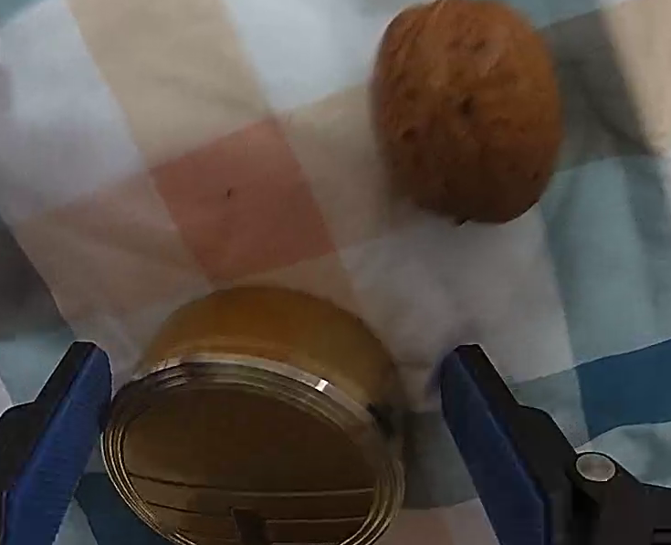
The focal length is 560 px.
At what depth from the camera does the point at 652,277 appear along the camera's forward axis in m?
0.109

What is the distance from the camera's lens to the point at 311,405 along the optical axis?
3.80 inches

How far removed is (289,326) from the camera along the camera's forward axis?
106 mm

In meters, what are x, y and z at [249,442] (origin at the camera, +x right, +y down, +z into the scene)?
(-0.015, 0.032, 0.102)

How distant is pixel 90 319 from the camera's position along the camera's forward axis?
0.403 feet

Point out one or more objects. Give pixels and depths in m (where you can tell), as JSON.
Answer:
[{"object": "walnut", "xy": [466, 120]}, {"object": "round gold tin", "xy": [261, 444], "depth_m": 0.102}]

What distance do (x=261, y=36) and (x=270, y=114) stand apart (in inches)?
0.59

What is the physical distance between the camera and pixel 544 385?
0.402 ft

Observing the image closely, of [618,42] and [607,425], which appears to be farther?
[607,425]

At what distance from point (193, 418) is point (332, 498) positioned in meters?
0.032

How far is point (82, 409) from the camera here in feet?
0.306

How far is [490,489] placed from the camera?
0.090 m

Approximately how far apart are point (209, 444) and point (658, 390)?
105 millimetres

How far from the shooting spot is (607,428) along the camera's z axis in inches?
4.98

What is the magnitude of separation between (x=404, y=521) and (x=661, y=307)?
8.4cm

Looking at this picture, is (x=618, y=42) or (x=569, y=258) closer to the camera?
(x=618, y=42)

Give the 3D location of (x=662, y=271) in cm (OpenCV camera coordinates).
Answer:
(7.2, 0.2, 10.8)

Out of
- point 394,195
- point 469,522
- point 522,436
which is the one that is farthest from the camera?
point 469,522
